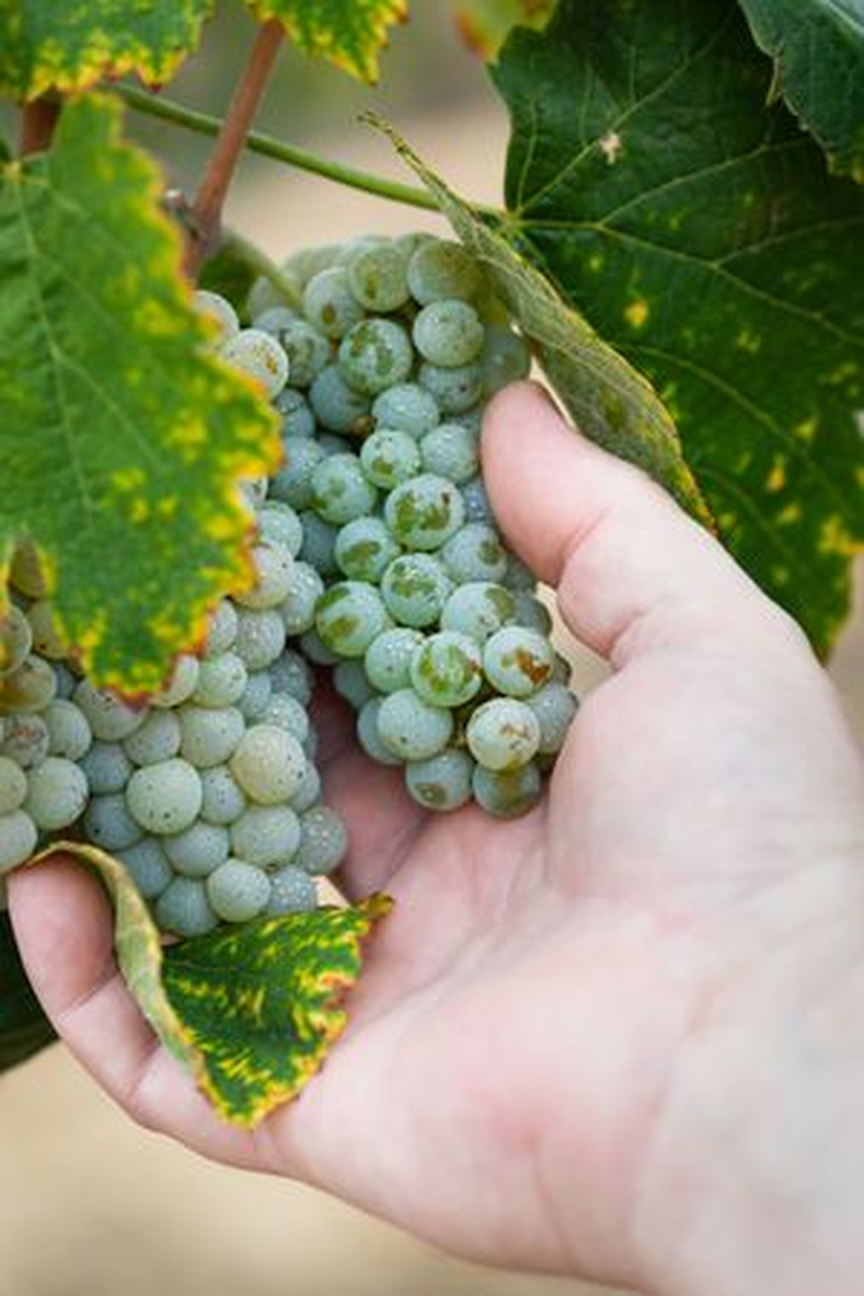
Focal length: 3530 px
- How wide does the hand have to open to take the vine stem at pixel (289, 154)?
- I'd estimate 3 mm.
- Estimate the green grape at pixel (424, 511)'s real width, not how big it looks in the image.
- Around 13 mm, I'd say.
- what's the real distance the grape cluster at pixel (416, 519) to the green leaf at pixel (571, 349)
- My estimate is 45 mm.
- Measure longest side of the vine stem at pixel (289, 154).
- Around 74 mm long.
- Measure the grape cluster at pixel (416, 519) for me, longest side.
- 107 mm.
